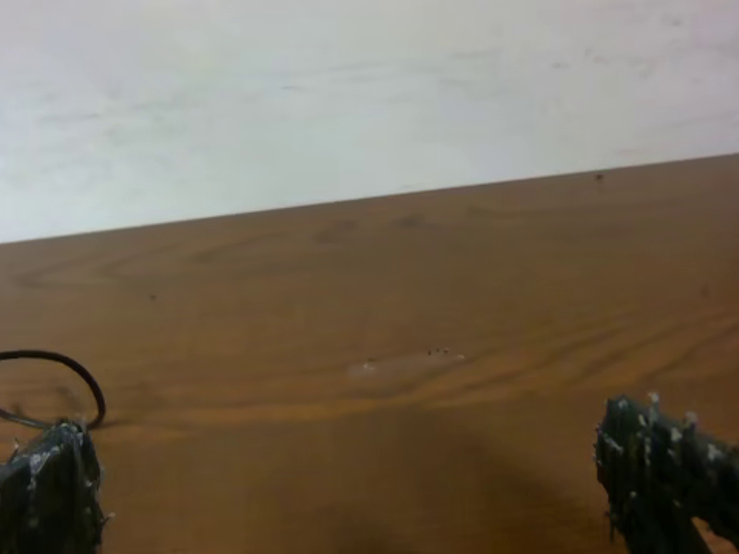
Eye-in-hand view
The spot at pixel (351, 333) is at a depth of 39.7 centimetres.
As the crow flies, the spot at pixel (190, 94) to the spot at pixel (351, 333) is 32.8 centimetres.
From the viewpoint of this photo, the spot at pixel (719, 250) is 46.2 centimetres away.
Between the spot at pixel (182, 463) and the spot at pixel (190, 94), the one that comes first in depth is the spot at pixel (182, 463).
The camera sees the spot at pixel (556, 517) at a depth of 25.7 centimetres.
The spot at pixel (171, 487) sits 28.5 centimetres from the camera.
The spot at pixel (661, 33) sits 55.5 centimetres from the camera.
